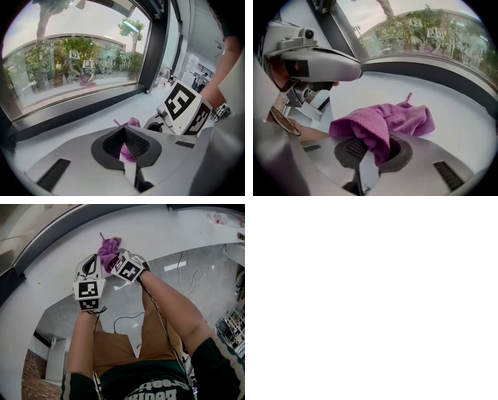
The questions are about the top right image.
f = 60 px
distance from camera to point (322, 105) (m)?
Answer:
1.157 m.
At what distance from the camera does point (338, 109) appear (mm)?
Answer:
225 mm.
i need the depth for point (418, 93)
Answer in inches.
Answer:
5.2 in.
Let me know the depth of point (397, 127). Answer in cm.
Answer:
10.0 cm.
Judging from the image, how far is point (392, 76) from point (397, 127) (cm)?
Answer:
19.0 cm.
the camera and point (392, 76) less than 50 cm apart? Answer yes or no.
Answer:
Yes.
